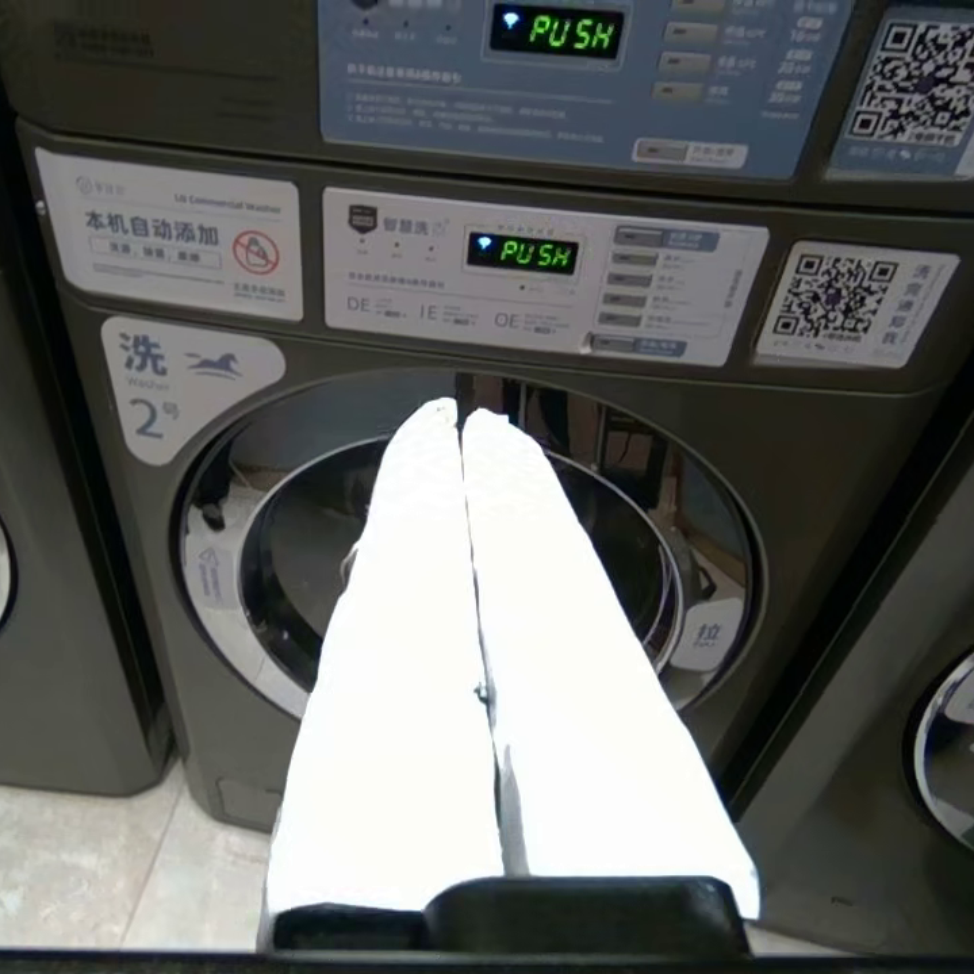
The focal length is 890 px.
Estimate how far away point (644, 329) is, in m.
0.600
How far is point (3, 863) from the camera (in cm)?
120.8
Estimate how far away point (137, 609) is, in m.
1.088
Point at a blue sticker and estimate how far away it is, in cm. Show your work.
Position in the image: (651, 85)
Opposite edges: (321, 89), (821, 89)
Apparent size = 821 − 321 = 500 px
Actual size ≈ 27.9 cm
Distance from the camera = focal length × actual size / apparent size = 890 × 27.9 / 500 = 49.7 cm
